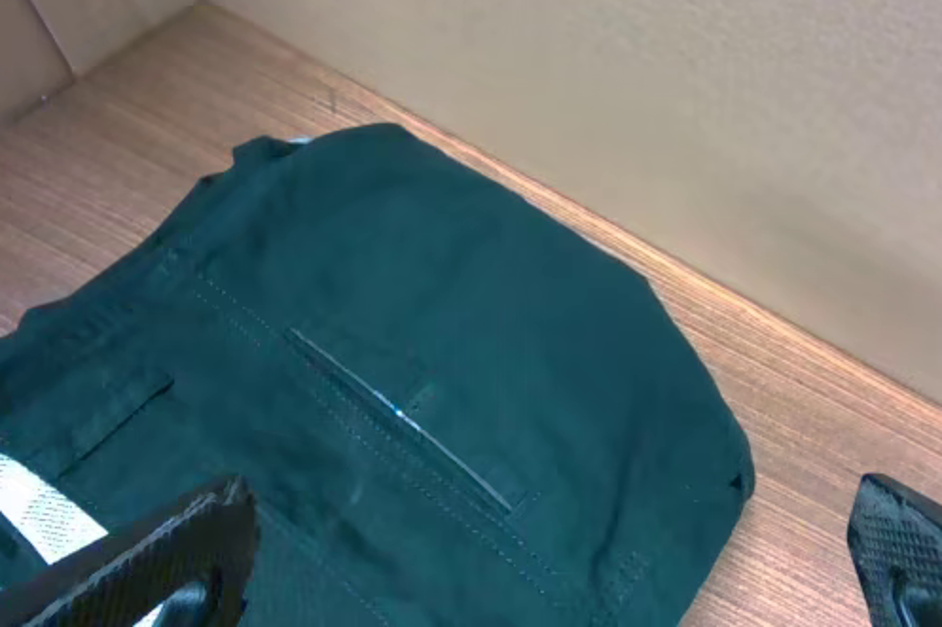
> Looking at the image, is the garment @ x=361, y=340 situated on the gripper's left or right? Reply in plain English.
Compared with the jaws, the garment @ x=361, y=340 is off to the left.
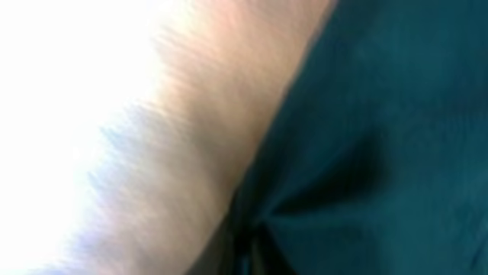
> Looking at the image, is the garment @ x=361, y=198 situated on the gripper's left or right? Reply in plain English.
Compared with the jaws, the garment @ x=361, y=198 is off to the right.
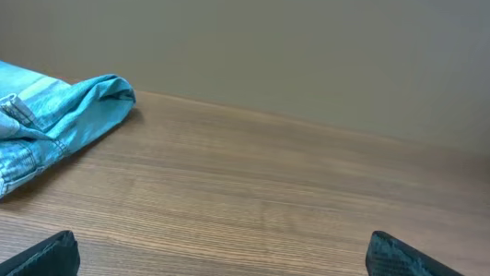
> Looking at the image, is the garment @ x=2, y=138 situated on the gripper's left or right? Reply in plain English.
Compared with the jaws, the garment @ x=2, y=138 is off to the left.
